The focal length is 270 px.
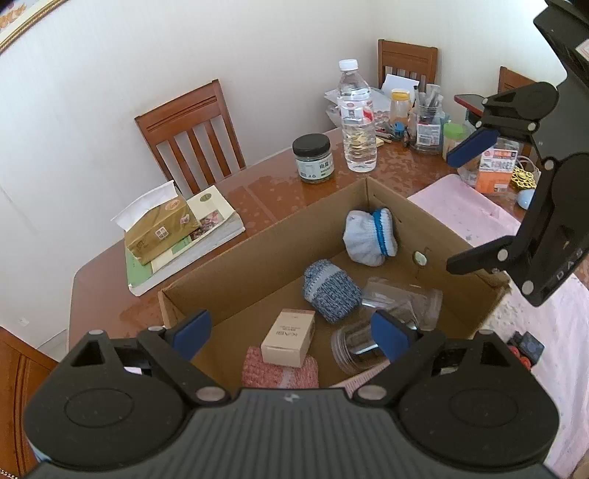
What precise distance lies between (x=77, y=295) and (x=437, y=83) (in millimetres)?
1565

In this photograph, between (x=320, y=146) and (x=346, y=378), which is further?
(x=320, y=146)

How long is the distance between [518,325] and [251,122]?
4.105 feet

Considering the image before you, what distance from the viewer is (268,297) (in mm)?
365

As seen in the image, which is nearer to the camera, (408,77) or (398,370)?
(398,370)

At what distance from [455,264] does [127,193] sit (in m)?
1.30

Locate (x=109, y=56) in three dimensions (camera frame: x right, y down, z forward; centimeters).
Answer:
(-71.3, -75.2, 69.5)

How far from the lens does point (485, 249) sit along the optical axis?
5.06 inches

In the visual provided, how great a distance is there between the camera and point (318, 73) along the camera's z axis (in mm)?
1163

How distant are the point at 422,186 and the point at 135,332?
0.55 metres

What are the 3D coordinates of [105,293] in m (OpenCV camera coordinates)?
(-0.365, 0.090, 0.446)

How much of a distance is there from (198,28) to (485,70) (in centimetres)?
119.4

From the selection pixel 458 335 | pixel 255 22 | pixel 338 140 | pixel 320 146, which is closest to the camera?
pixel 458 335

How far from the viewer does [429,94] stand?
1.387ft

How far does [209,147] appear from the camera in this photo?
112.2cm

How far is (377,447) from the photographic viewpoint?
42 mm

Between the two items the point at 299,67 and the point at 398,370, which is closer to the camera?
the point at 398,370

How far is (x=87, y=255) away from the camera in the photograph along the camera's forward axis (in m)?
1.13

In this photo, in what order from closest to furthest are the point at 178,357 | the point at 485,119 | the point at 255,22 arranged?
the point at 178,357 < the point at 485,119 < the point at 255,22

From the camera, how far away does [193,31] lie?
806 mm

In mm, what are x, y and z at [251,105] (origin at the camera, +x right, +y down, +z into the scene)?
(-180, -653, 1132)

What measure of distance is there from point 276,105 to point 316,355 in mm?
1196

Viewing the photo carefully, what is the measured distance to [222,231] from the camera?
17.89 inches
